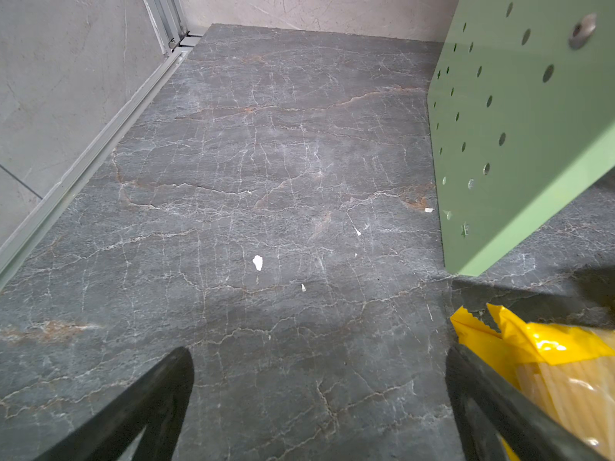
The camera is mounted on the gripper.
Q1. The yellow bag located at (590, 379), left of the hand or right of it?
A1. Right.

